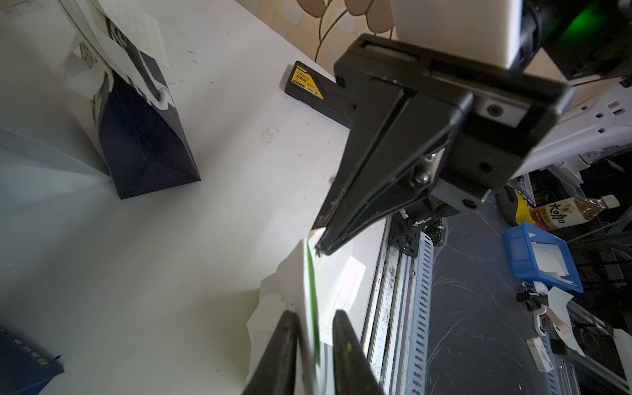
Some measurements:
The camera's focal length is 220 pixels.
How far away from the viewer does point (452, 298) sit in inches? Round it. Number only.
18

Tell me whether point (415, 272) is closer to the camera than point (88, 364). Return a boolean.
False

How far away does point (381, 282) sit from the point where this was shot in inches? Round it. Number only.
16

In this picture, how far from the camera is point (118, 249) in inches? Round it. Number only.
11

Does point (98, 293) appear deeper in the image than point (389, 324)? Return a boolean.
False

